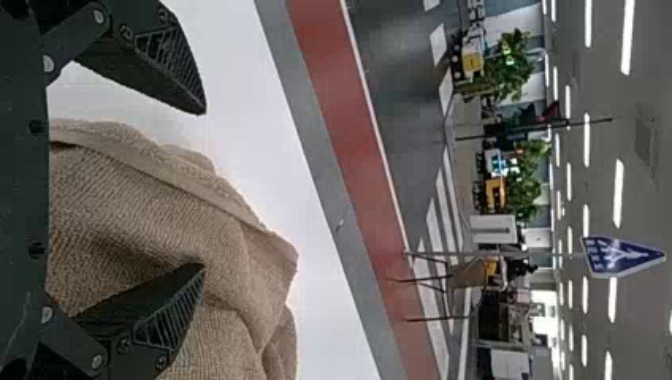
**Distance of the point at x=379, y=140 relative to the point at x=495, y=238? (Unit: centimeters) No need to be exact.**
521 centimeters

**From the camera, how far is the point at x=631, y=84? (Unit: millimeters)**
4812 millimeters

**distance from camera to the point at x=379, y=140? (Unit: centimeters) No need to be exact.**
316 centimeters

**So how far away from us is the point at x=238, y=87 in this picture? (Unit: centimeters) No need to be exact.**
35 centimeters

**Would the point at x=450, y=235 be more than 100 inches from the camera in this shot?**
yes

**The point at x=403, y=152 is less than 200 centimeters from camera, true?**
no

